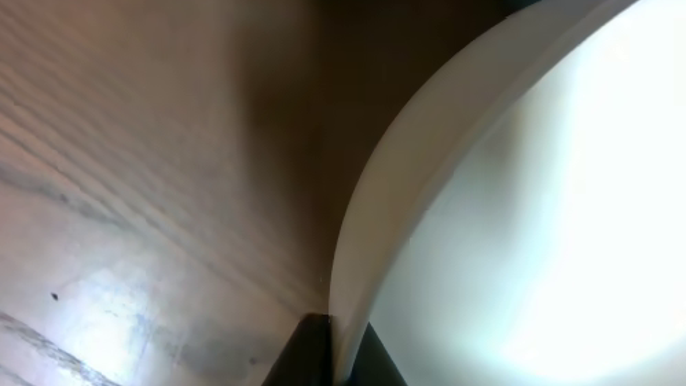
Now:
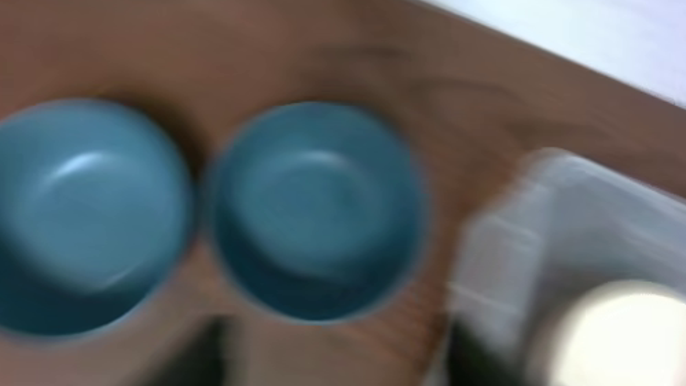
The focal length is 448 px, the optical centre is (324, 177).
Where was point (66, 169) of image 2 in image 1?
out of view
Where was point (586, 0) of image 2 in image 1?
out of view
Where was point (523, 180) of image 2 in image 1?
out of view
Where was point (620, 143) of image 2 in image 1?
out of view
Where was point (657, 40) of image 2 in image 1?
out of view
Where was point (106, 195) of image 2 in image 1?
out of view
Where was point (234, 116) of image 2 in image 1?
out of view
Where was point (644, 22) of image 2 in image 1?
out of view
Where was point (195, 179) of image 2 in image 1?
out of view
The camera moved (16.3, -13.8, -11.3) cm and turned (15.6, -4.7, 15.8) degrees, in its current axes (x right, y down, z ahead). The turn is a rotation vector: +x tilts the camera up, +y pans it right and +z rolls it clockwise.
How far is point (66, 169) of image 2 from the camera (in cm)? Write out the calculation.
Same point in image 1: out of view, so can't triangulate
Depth by eye ≈ 37.8 cm
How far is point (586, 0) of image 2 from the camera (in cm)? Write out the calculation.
Same point in image 1: out of view, so can't triangulate
Depth by eye ≈ 39.2 cm
